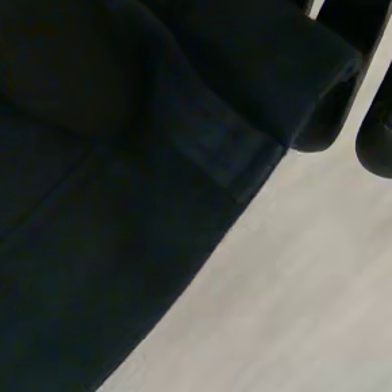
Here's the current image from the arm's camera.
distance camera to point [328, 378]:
21.3 inches.
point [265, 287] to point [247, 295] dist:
0.8 inches.
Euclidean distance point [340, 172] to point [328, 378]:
8.3 inches.
